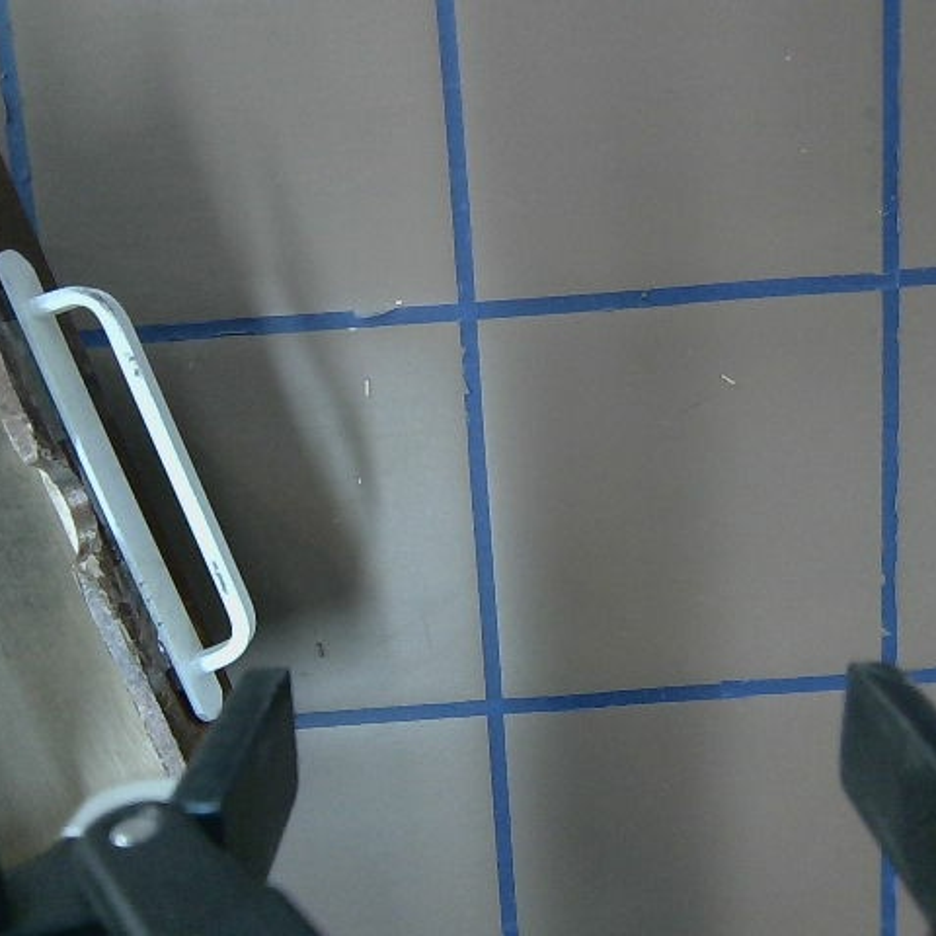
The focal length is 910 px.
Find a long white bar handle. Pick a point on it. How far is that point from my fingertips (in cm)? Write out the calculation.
Where the fingertips would meet: pixel (566, 685), depth ≈ 15.9 cm
Long white bar handle: pixel (38, 307), depth ≈ 34.9 cm
Forward = object depth - fingertip depth = 34.9 - 15.9 = 19.0 cm
Right of the fingertips ≈ -18.9 cm
Down from the fingertips ≈ -9.9 cm
Straight-line distance = √(forward² + right² + down²) = √(19.0² + (-18.9)² + (-9.9)²) = 28.6 cm
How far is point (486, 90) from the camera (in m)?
0.488
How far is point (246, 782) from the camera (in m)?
0.117
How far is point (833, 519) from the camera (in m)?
0.529
